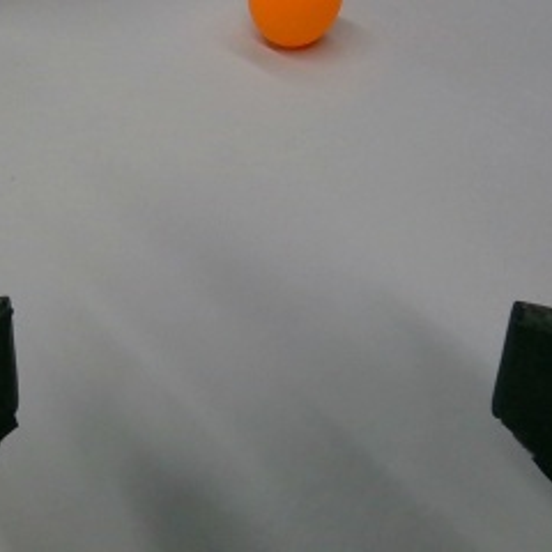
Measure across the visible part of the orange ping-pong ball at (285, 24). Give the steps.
Real span: about 3.2 cm
Edges: (256, 24), (332, 24)
Apparent span = 332 - 256 = 76 px
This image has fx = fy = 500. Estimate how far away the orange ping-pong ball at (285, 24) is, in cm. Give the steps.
Distance from the camera = focal length * real span / apparent span = 500 * 3.2 / 76 = 21.1 cm
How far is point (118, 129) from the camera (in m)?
0.198
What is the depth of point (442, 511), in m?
0.115
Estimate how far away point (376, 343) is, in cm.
14.0
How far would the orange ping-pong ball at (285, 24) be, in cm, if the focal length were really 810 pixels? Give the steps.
Distance from the camera = focal length * real span / apparent span = 810 * 3.2 / 76 = 34.1 cm
